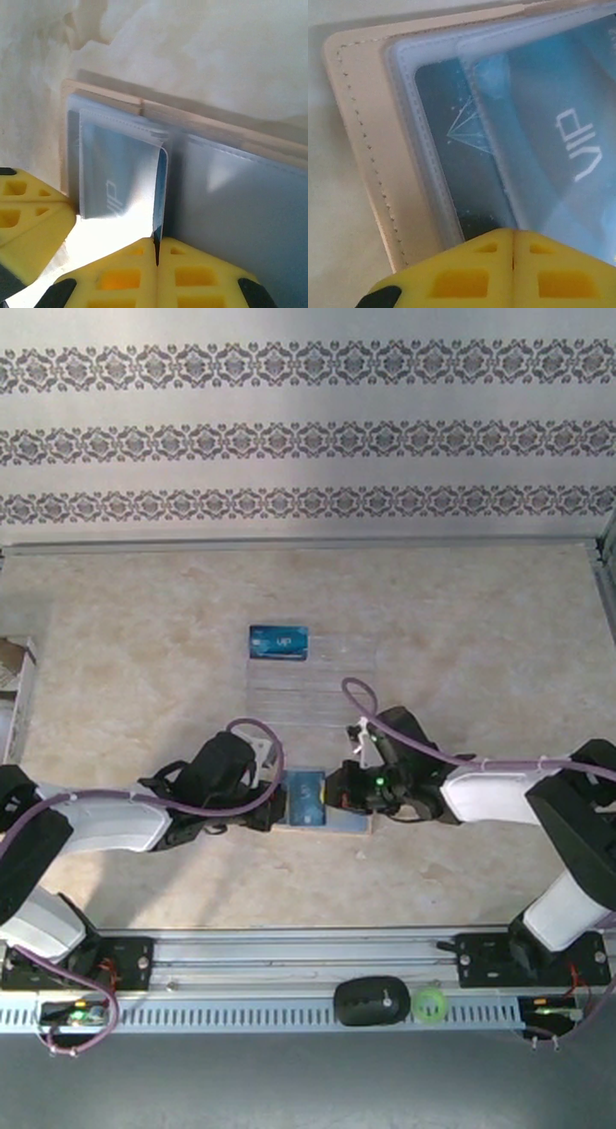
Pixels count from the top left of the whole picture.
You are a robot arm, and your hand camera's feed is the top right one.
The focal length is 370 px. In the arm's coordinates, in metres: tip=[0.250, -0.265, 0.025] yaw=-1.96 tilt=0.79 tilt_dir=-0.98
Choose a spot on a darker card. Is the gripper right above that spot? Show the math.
Darker card: at (447, 141)
Where the gripper would land: (491, 242)
Offset right in the image ~ -0.017 m
Offset up in the image ~ 0.028 m
Image right, in the arm's axes = (cos(yaw), sin(yaw)) = (cos(-1.96), sin(-1.96)) = (-0.379, -0.925)
Image up, in the arm's axes = (-sin(yaw), cos(yaw)) = (0.925, -0.379)
Move = offset right * image right + offset up * image up = -0.017 * (-0.379, -0.925) + 0.028 * (0.925, -0.379) = (0.032, 0.005) m
New position = tip + move = (0.250, -0.265) + (0.032, 0.005) = (0.282, -0.260) m
Length of the move = sqrt(0.032**2 + 0.005**2) = 0.032 m
Lined up (within 0.02 m)? 0.032 >= 0.02, so no
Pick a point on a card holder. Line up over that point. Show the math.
Card holder: at (361, 159)
Where the gripper would land: (491, 242)
Offset right in the image ~ -0.037 m
Offset up in the image ~ 0.023 m
Image right, in the arm's axes = (cos(yaw), sin(yaw)) = (cos(-1.96), sin(-1.96)) = (-0.379, -0.925)
Image up, in the arm's axes = (-sin(yaw), cos(yaw)) = (0.925, -0.379)
Move = offset right * image right + offset up * image up = -0.037 * (-0.379, -0.925) + 0.023 * (0.925, -0.379) = (0.035, 0.026) m
New position = tip + move = (0.250, -0.265) + (0.035, 0.026) = (0.285, -0.239) m
Length of the move = sqrt(0.035**2 + 0.026**2) = 0.044 m
Lined up before moving (within 0.02 m)? 0.044 >= 0.02, so no
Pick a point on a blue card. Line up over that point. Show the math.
Blue card: at (581, 141)
Where the gripper would land: (491, 242)
Offset right in the image ~ 0.026 m
Offset up in the image ~ 0.030 m
Image right, in the arm's axes = (cos(yaw), sin(yaw)) = (cos(-1.96), sin(-1.96)) = (-0.379, -0.925)
Image up, in the arm's axes = (-sin(yaw), cos(yaw)) = (0.925, -0.379)
Move = offset right * image right + offset up * image up = 0.026 * (-0.379, -0.925) + 0.030 * (0.925, -0.379) = (0.018, -0.035) m
New position = tip + move = (0.250, -0.265) + (0.018, -0.035) = (0.268, -0.300) m
Length of the move = sqrt(0.018**2 + (-0.035)**2) = 0.039 m
Lined up before moving (within 0.02 m)? 0.039 >= 0.02, so no
